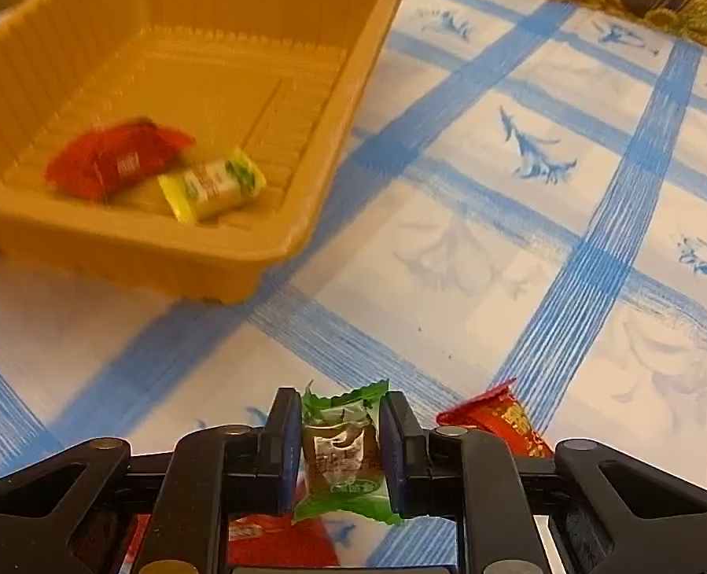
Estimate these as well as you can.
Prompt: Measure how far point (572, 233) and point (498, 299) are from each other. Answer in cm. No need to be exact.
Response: My estimate is 6 cm.

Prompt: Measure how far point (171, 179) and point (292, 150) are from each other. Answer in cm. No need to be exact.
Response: My estimate is 7 cm.

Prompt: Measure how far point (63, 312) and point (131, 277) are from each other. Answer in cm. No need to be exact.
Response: My estimate is 3 cm.

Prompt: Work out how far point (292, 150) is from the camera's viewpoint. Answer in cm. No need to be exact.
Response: Depth: 29 cm.

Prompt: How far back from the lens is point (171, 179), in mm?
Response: That's 262 mm.

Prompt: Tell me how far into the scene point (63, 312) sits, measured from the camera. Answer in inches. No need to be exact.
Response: I'd estimate 9 in.

